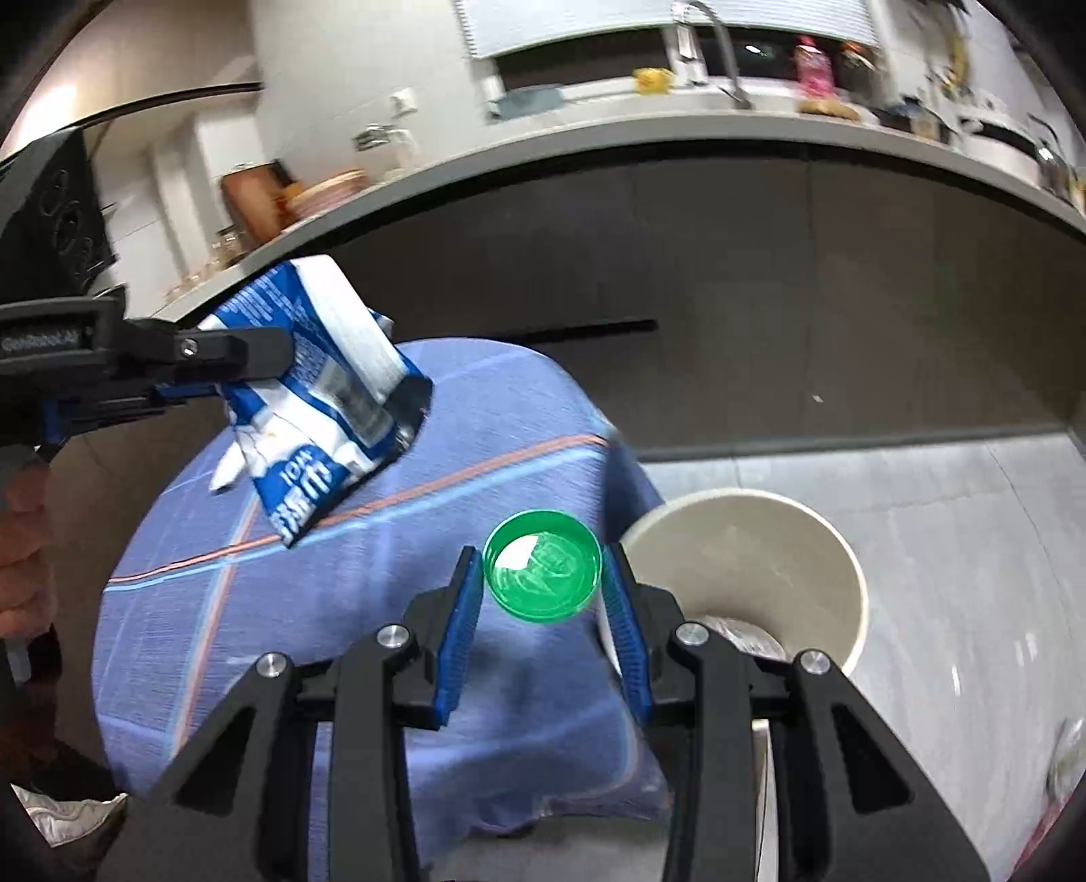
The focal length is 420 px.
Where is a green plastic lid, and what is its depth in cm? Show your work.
Pixel: (544, 574)
Endpoints: (542, 509), (542, 623)
Size in pixels = 623 - 509 = 114 px
True size ≈ 3.8 cm
Distance = focal length × true size / size in pixels = 420 × 3.8 / 114 = 14.0 cm
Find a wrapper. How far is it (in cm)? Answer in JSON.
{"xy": [320, 387], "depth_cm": 12.9}
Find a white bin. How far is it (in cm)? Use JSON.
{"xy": [747, 570], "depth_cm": 35.3}
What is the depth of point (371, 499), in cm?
27.2
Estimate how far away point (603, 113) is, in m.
0.955
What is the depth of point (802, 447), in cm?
93.2
